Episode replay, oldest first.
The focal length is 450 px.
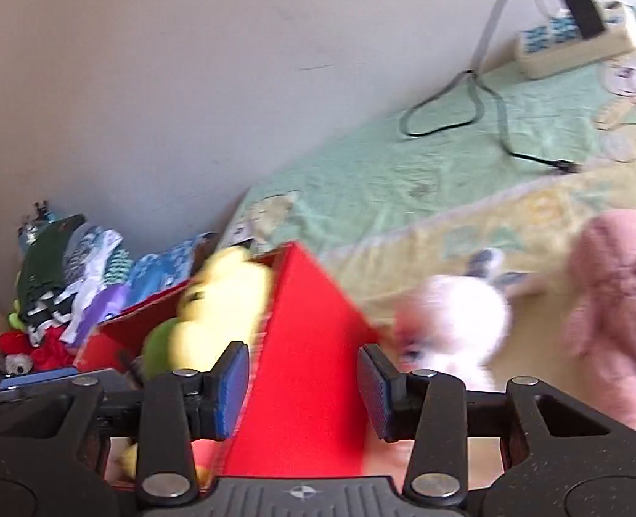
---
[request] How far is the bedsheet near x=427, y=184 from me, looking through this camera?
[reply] 510 millimeters
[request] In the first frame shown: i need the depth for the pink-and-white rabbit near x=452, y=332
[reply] 275 millimeters
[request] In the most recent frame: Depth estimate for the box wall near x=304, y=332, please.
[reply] 309 millimeters
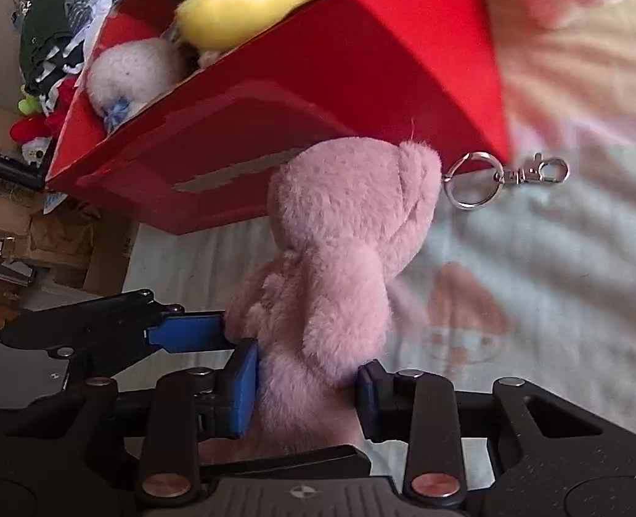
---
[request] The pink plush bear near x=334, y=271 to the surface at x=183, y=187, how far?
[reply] 174 millimeters
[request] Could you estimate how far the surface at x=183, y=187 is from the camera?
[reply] 277 millimeters
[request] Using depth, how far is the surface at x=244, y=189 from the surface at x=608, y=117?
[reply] 206 millimeters
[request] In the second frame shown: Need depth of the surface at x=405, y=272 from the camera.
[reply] 231 millimeters
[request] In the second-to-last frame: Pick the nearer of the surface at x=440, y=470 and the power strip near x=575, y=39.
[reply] the surface at x=440, y=470
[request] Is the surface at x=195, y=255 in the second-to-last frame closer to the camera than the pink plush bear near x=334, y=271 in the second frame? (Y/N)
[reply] N
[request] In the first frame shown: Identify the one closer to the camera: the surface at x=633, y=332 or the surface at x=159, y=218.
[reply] the surface at x=633, y=332
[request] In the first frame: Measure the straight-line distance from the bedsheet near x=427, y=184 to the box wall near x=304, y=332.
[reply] 276 millimeters
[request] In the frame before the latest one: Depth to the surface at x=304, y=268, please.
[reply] 331 millimeters
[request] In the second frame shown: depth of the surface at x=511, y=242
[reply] 196 millimeters
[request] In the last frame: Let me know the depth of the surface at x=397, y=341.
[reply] 223 millimeters
